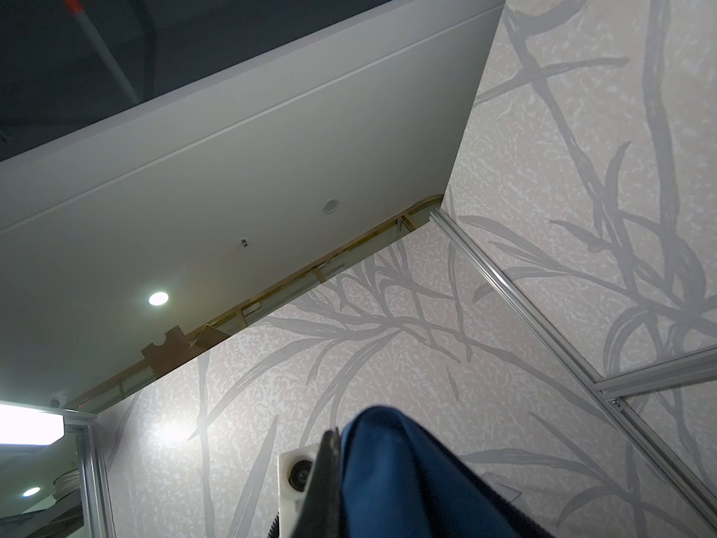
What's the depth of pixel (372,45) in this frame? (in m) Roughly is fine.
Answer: Approximately 1.64 meters
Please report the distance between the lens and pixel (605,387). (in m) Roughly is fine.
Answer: Approximately 0.65 meters
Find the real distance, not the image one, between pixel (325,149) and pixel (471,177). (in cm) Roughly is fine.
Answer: Approximately 140 centimeters
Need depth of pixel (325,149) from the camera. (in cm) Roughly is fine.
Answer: Approximately 196 centimeters
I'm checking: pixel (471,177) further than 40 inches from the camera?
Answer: No
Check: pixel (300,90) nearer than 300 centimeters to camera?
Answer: Yes
